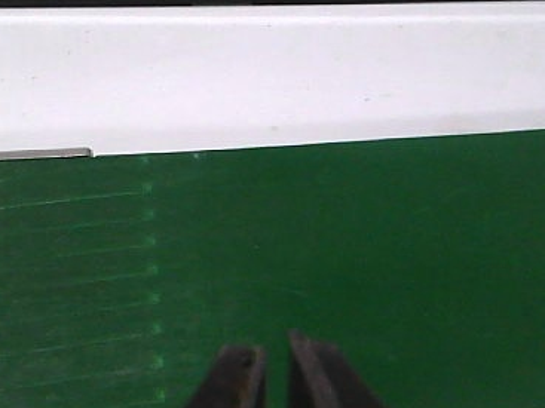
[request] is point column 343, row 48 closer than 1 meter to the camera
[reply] Yep.
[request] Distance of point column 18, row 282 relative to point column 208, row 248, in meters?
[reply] The vector from point column 208, row 248 to point column 18, row 282 has a length of 0.085 meters.
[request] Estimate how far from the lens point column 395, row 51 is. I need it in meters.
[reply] The depth of point column 395, row 51 is 0.514 meters.
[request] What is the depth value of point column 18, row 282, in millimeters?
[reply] The camera is separated from point column 18, row 282 by 320 millimeters.
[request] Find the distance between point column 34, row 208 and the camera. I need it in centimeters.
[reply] Point column 34, row 208 has a depth from the camera of 34.2 centimeters.
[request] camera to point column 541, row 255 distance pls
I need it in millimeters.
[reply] The camera sees point column 541, row 255 at a depth of 345 millimeters.
